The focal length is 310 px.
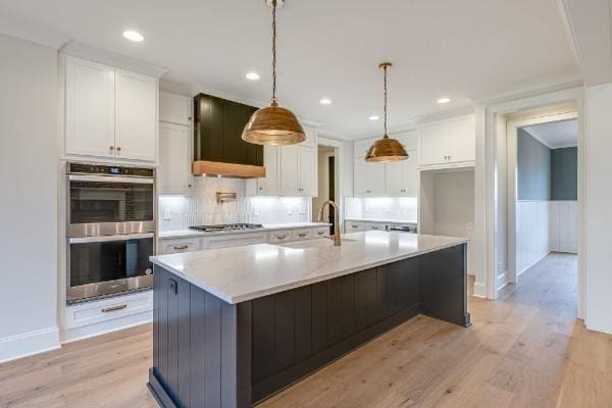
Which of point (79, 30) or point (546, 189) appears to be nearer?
point (79, 30)

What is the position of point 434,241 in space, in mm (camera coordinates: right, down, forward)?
(1193, 347, 2848)

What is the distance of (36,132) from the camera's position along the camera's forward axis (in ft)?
8.46

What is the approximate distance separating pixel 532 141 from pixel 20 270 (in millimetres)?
7729

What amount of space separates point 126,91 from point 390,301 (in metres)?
3.32

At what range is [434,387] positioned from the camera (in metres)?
2.12

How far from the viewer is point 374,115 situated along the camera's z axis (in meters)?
4.96

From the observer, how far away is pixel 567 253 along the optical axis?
7.03m

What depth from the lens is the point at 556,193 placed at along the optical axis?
7348mm

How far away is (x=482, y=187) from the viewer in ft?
13.1

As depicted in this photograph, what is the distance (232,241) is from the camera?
3842 mm

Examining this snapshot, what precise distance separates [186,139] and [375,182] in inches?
143

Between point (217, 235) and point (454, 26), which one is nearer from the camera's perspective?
point (454, 26)

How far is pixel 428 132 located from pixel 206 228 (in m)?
3.64

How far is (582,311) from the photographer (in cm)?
326

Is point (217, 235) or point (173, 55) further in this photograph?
point (217, 235)

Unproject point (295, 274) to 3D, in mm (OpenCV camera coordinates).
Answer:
(-56, 371, 1601)

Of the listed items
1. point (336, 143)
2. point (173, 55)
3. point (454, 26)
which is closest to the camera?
point (454, 26)

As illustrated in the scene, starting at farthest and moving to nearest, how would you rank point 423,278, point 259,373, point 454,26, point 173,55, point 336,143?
1. point 336,143
2. point 423,278
3. point 173,55
4. point 454,26
5. point 259,373

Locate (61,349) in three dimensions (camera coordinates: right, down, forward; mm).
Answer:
(-2105, 1253, 2633)

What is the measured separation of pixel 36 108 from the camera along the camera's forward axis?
2.58m

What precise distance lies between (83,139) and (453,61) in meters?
3.58

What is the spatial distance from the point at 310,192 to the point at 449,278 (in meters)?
2.68
